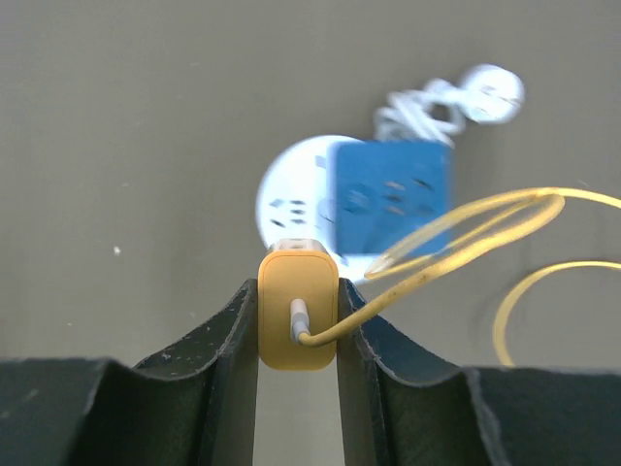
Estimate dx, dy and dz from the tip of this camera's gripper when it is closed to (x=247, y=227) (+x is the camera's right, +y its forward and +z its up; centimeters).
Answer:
(-4.3, 13.7, 2.7)

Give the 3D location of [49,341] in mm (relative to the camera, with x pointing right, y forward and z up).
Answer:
(-205, 296, -83)

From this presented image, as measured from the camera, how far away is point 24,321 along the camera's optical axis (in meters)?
0.30

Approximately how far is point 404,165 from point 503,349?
0.552 feet

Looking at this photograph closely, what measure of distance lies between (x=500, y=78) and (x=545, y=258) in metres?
0.13

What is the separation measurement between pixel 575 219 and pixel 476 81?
122mm

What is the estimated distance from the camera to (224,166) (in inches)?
11.36

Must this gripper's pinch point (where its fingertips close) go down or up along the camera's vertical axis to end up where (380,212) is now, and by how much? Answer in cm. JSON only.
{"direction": "up", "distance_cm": 3.2}

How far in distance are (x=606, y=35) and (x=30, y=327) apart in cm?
48.6

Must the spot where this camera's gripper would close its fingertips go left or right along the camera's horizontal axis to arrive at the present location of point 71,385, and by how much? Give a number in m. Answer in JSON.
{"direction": "left", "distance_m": 0.017}

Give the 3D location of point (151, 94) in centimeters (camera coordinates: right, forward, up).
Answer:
(-12.4, 29.4, 11.0)

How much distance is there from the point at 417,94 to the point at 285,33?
0.362 ft

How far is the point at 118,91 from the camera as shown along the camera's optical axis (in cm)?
29.6

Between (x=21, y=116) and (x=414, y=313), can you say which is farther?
(x=21, y=116)

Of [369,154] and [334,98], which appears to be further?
[334,98]

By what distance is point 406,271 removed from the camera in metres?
0.28

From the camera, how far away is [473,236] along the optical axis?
27.4 cm

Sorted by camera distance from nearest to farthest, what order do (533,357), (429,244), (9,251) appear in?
(429,244)
(533,357)
(9,251)

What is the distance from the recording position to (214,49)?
0.29 metres

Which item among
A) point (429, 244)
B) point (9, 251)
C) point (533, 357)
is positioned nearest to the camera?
point (429, 244)

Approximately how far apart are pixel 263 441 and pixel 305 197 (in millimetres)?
184

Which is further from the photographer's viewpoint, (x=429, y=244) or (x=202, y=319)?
(x=202, y=319)

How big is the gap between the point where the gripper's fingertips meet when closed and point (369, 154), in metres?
0.08

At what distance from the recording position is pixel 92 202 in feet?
0.97

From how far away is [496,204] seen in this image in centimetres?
27.3

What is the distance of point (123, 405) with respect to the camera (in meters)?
0.04

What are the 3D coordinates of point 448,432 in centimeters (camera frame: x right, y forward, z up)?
(1.4, 3.8, -2.0)
